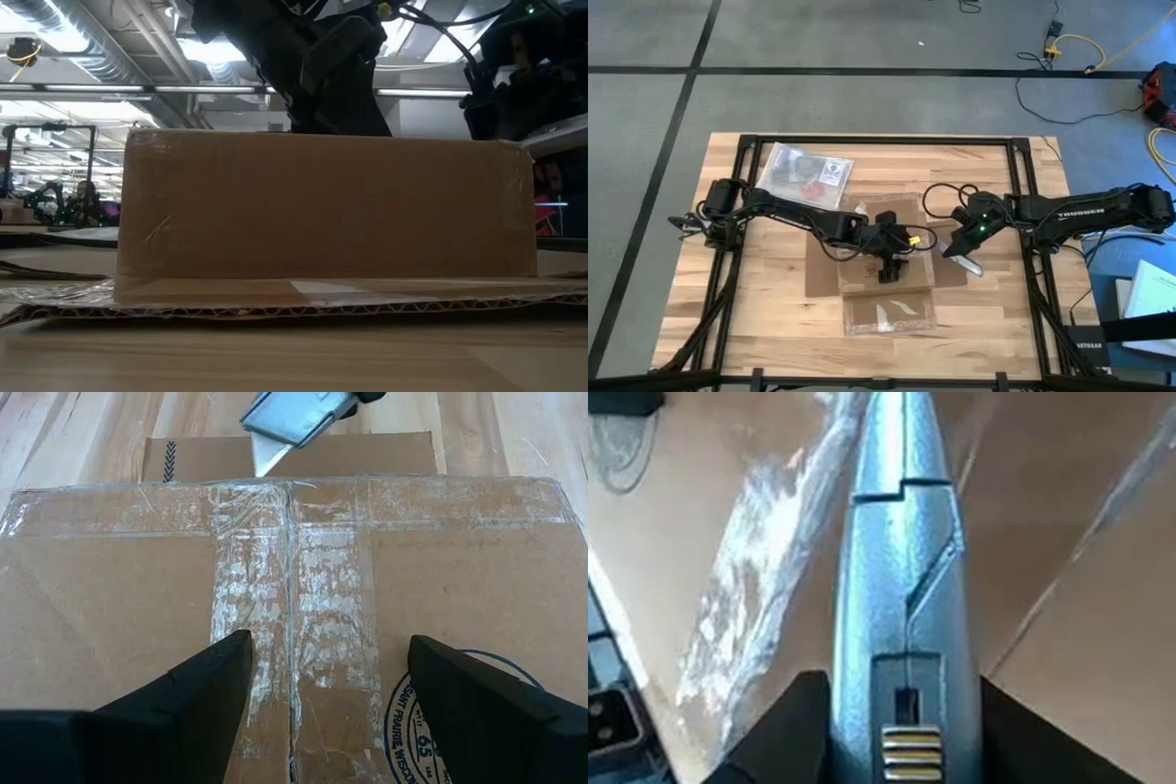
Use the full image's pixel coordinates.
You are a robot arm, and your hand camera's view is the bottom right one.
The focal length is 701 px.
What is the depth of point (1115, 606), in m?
0.171
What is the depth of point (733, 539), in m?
0.161
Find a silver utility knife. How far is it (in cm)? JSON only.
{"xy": [893, 588], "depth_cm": 8.0}
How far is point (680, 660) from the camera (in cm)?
19.1
